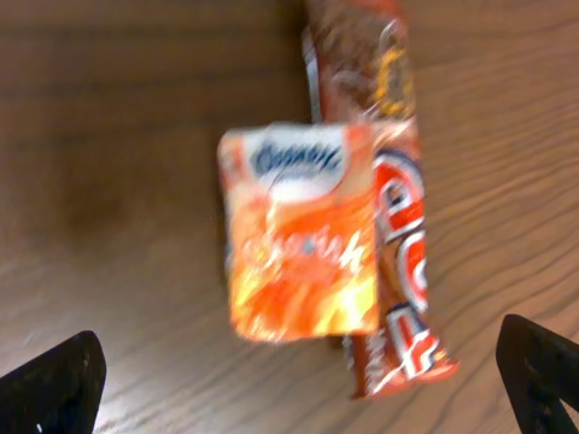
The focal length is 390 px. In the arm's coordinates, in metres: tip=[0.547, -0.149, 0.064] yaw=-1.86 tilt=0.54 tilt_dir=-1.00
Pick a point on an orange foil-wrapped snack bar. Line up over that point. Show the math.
Orange foil-wrapped snack bar: at (297, 179)
Spot straight below the gripper: (244, 313)
Error right in the image ≈ 0.014 m
Error up in the image ≈ 0.046 m
Image right, in the arm's axes = (cos(yaw), sin(yaw)) = (cos(-1.86), sin(-1.86)) = (-0.285, -0.958)
Image up, in the arm's axes = (-sin(yaw), cos(yaw)) = (0.958, -0.285)
Move = error right · image right + error up · image up = 0.014 · (-0.285, -0.958) + 0.046 · (0.958, -0.285) = (0.040, -0.027) m
Target = tip + move = (0.547, -0.149) + (0.040, -0.027) = (0.587, -0.176) m
Length of the move = √(0.040² + (-0.027)²) = 0.048 m
Lined up to begin with (within 0.02 m)? 0.048 ≥ 0.02, so no
